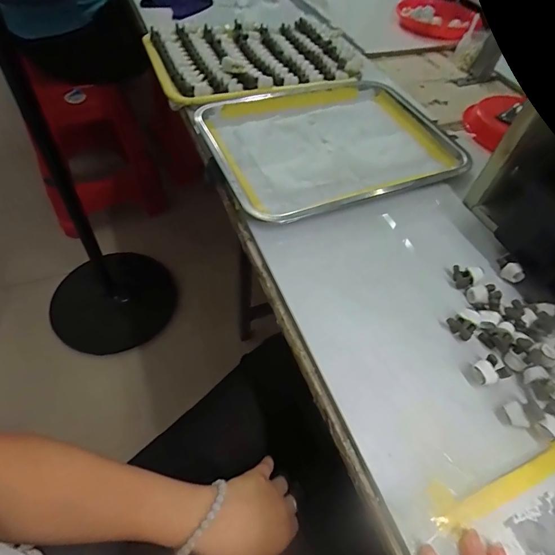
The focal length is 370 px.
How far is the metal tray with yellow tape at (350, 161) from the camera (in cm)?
53.8
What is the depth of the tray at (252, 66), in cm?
64.4
